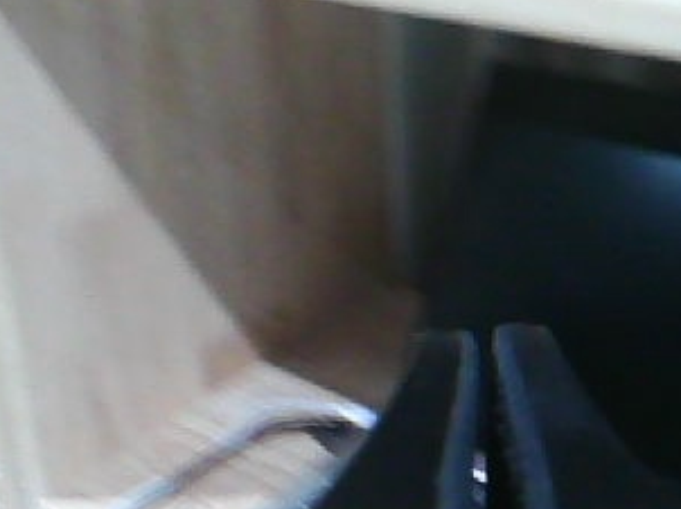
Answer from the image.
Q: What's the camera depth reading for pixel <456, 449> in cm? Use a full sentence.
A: From the lens, pixel <456, 449> is about 9.1 centimetres away.
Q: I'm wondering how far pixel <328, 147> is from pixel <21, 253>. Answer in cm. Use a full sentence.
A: A string stretched from pixel <21, 253> to pixel <328, 147> would measure 22.4 centimetres.
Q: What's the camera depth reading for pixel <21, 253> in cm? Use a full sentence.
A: The camera sees pixel <21, 253> at a depth of 59.7 centimetres.
